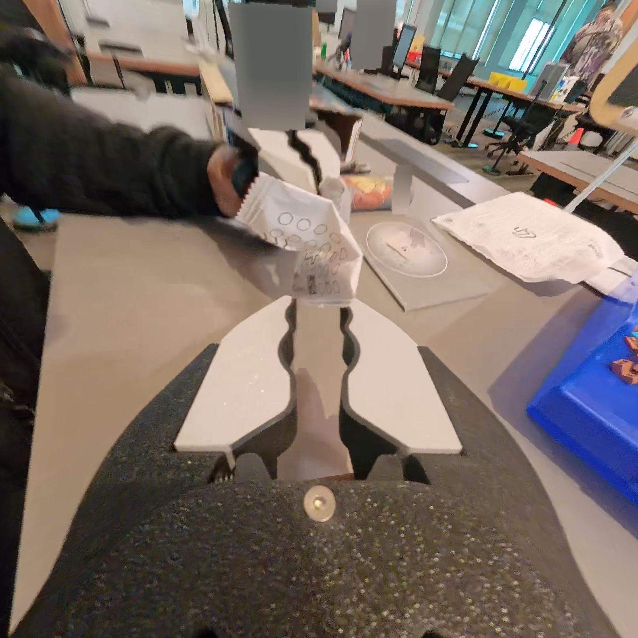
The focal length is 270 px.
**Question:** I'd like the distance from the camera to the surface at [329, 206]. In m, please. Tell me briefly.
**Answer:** It's 0.112 m away.

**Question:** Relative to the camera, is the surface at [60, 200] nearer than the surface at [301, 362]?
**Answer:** no

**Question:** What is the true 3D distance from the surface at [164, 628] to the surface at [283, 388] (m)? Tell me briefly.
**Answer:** My estimate is 0.048 m.

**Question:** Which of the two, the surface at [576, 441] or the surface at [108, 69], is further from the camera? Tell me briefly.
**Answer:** That would be the surface at [108, 69].

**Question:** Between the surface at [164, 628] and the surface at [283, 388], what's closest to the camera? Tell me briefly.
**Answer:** The surface at [164, 628], it seems.

